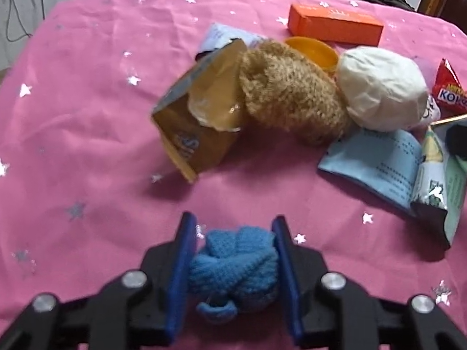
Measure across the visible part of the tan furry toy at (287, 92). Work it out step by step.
Physical span ≈ 6.5 cm
Opposite edges: (242, 61), (343, 131)
Span in the image = √((343 - 242)² + (131 - 61)²) = 123 px
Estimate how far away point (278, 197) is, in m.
0.143
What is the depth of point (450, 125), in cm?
14.4
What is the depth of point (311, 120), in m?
0.143
